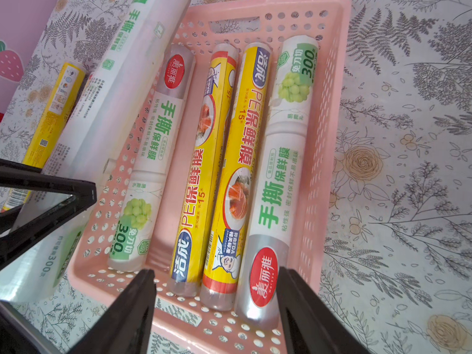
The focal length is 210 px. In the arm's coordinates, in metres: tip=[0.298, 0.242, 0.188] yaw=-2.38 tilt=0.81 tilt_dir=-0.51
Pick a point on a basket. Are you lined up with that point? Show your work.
Basket: at (313, 14)
Spot straight below the gripper: (252, 257)
Gap right in the image ~ 0.083 m
Gap up in the image ~ 0.240 m
Image right, in the arm's axes = (cos(yaw), sin(yaw)) = (cos(-2.38), sin(-2.38)) = (-0.724, -0.690)
Image up, in the arm's axes = (-sin(yaw), cos(yaw)) = (0.690, -0.724)
Move = gap right * image right + gap up * image up = 0.083 * (-0.724, -0.690) + 0.240 * (0.690, -0.724) = (0.106, -0.231) m
Target = tip + move = (0.298, 0.242) + (0.106, -0.231) = (0.404, 0.011) m
Distance to move = sqrt(0.106**2 + (-0.231)**2) = 0.254 m
Lined up (within 0.02 m)? 0.254 >= 0.02, so no
